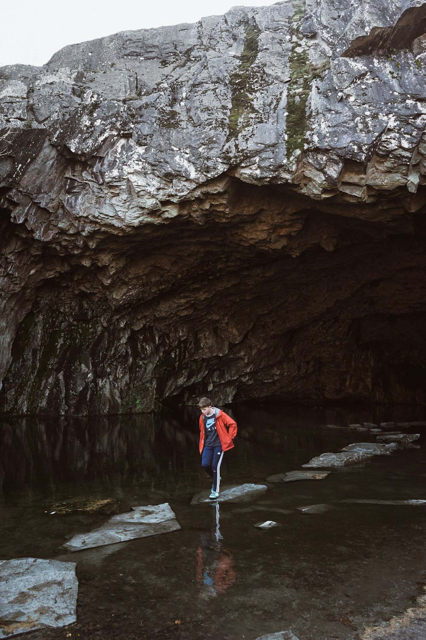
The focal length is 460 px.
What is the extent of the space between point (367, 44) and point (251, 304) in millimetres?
11986

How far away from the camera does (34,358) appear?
1844cm

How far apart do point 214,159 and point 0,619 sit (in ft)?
35.2

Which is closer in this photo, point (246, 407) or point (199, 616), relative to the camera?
point (199, 616)

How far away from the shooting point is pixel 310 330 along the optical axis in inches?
962

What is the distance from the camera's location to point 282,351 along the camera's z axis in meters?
25.1

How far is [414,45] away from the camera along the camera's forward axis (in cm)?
1048

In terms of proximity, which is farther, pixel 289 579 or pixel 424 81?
pixel 424 81

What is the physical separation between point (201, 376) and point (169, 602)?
20.2 metres

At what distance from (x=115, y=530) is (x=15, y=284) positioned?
12.5 meters

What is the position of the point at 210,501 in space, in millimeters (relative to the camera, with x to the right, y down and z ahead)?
(-34, 2605, 6641)

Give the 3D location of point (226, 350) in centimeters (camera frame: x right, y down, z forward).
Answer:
(66, 150, 2280)

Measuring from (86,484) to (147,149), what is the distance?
8800 mm

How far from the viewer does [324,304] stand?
21.1m

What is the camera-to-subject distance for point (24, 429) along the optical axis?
14.8m

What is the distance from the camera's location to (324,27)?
11.8m

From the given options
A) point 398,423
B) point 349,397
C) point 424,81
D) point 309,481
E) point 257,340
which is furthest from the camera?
point 349,397

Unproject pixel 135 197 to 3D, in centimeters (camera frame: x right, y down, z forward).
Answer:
(-217, -343, 1301)

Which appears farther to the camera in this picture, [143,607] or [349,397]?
[349,397]

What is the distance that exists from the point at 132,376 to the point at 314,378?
1222 centimetres

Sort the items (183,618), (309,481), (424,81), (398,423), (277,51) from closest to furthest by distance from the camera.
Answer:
(183,618)
(309,481)
(424,81)
(277,51)
(398,423)

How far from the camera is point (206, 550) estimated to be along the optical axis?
15.6 ft

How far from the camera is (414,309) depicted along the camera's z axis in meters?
22.0
